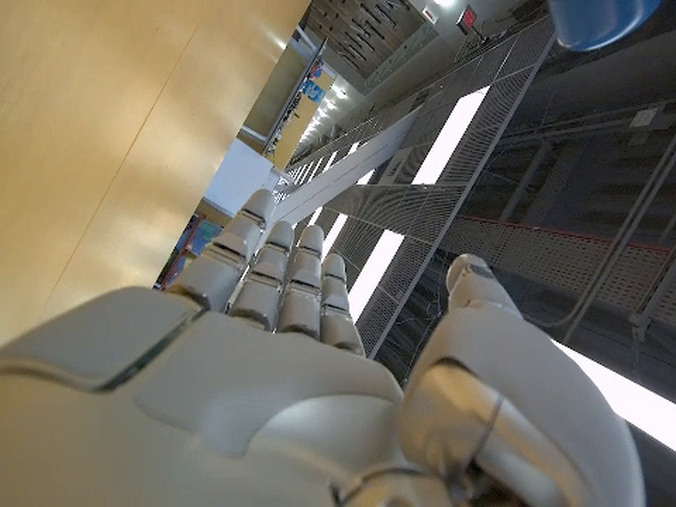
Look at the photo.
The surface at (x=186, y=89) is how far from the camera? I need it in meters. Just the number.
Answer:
0.54
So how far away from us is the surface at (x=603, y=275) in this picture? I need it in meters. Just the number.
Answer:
1.76
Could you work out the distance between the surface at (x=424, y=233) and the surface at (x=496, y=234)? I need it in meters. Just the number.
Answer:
0.75
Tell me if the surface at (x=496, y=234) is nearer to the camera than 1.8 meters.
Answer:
no
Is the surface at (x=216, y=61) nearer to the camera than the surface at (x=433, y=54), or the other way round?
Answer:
surface at (x=216, y=61)
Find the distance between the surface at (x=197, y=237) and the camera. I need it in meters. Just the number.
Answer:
4.56
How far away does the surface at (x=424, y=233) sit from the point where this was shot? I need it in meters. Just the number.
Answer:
3.28
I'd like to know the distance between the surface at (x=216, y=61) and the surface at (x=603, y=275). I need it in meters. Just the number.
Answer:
2.19
